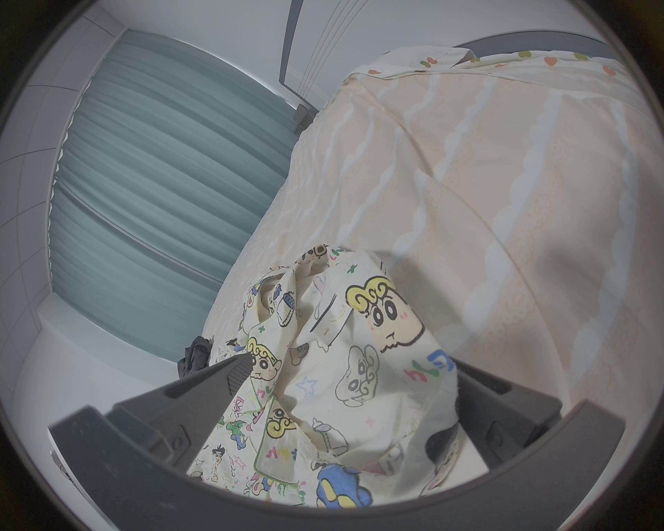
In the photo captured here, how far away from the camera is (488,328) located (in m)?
0.07

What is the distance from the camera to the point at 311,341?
0.545 ft

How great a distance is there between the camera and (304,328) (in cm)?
16.6

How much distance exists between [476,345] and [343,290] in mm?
78

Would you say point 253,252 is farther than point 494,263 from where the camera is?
Yes

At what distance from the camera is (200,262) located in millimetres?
1468

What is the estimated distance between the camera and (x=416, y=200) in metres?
0.14

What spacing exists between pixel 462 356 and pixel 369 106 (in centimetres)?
32.9

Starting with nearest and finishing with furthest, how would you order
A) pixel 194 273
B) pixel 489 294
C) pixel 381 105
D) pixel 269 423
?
1. pixel 489 294
2. pixel 269 423
3. pixel 381 105
4. pixel 194 273

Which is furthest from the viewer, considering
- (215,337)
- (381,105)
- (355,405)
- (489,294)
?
(215,337)

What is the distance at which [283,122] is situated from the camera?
124.1cm

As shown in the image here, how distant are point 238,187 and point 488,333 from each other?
1.68 meters

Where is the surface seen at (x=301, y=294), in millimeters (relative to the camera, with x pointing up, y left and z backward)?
(-29, 30, -178)

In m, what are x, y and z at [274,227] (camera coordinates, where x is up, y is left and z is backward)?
(0.133, 0.205, -0.615)

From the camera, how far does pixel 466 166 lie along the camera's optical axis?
107 millimetres

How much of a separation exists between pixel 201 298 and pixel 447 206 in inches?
83.14

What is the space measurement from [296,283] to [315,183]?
0.776 feet

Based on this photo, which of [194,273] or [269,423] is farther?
[194,273]

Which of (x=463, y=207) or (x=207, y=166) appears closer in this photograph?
(x=463, y=207)

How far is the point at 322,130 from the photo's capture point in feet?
1.01

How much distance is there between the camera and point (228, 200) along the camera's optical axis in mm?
1349

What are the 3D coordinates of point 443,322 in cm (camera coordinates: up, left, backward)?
(-3.4, -6.5, -9.2)

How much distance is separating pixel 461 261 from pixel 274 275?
21.9 centimetres
